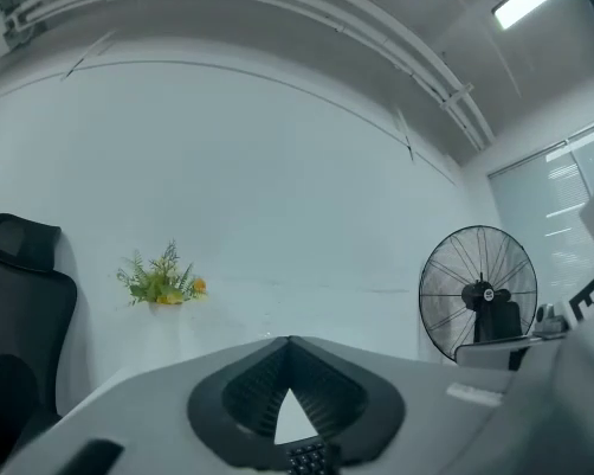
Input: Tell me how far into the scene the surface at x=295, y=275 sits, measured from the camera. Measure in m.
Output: 0.601 m
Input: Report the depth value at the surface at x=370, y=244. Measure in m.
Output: 0.783 m
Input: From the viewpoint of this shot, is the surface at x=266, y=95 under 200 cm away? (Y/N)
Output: Y
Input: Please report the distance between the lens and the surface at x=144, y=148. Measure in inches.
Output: 19.0 in
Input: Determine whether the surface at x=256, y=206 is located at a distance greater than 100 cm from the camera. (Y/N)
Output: N
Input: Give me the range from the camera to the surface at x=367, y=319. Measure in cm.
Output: 68.1 cm
